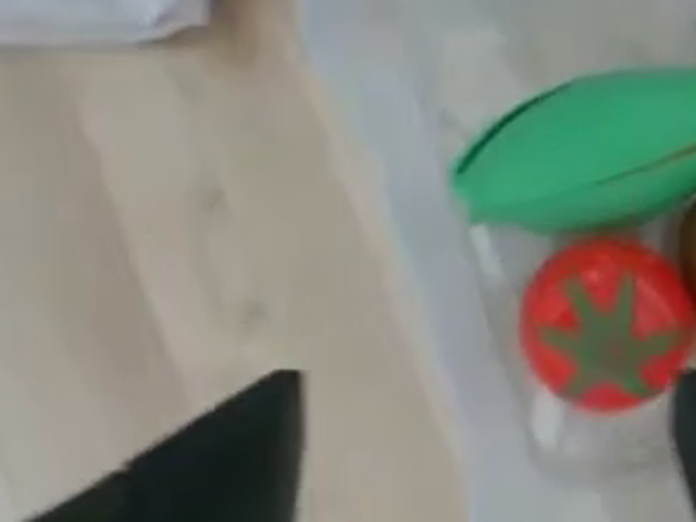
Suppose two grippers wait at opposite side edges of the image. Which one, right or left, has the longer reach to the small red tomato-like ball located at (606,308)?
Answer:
Left
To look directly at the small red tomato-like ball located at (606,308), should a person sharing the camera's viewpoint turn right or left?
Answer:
Right
